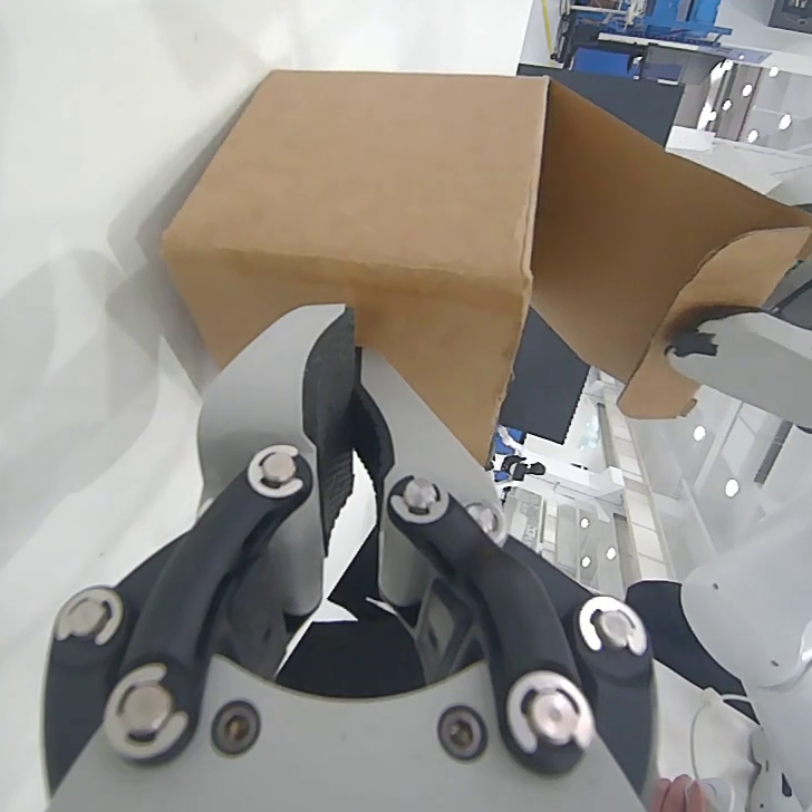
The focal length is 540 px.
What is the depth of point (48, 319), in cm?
11.3
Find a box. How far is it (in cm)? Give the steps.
Position in the image: (436, 204)
Opposite edges: (214, 157), (678, 330)
Apparent size = √((678 - 214)² + (330 - 157)²) = 495 px
True size ≈ 12.5 cm
Distance = focal length × true size / apparent size = 540 × 12.5 / 495 = 13.6 cm
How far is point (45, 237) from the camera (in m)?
0.107
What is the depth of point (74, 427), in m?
0.128
